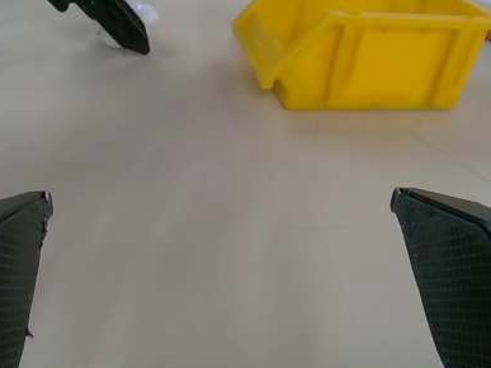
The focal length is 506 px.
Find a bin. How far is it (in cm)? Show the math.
Position in the image: (371, 53)
Endpoints: (239, 41), (486, 41)
Size in pixels = 486 − 239 = 247 px
True size ≈ 18.9 cm
Distance from the camera = focal length × true size ÷ size in pixels = 506 × 18.9 ÷ 247 = 38.7 cm
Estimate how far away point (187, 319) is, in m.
0.217
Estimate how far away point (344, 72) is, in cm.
37.0
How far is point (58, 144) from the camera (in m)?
0.324
